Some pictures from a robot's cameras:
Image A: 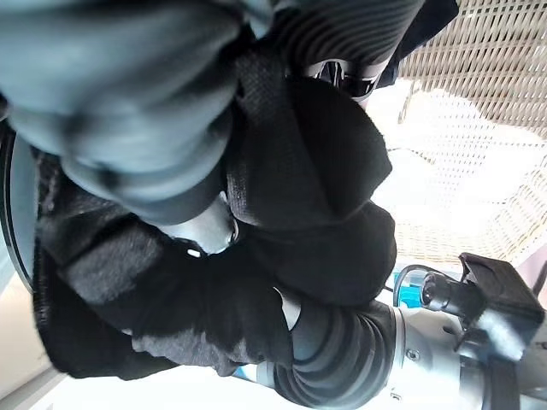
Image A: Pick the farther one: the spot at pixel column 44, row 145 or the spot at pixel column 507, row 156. spot at pixel column 507, row 156
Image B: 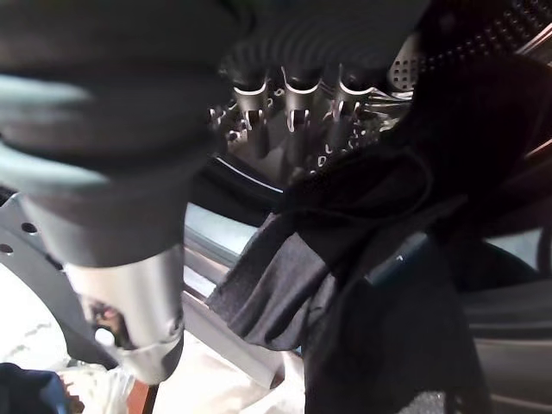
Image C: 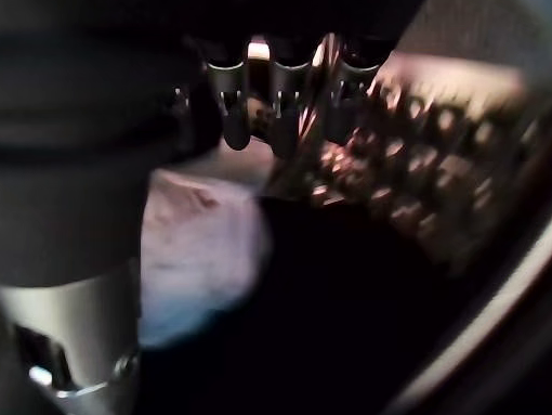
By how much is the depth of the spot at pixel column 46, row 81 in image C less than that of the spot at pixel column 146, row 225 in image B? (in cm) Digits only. 2.1
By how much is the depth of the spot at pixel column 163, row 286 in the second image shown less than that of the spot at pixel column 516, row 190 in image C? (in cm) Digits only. 7.6
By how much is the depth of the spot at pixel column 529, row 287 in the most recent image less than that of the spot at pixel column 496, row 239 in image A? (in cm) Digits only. 28.1
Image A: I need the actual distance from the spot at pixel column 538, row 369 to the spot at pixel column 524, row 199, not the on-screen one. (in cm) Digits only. 33.4
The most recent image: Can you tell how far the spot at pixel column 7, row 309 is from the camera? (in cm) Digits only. 6.1
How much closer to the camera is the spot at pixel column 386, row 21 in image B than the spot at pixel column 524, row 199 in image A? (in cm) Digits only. 29.7
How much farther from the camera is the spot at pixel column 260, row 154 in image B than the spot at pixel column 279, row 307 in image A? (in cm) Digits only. 4.2
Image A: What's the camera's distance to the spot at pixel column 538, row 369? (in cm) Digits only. 13.0
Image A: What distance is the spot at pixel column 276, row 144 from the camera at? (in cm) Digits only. 6.7
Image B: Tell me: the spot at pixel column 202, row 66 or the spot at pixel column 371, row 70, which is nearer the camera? spot at pixel column 202, row 66
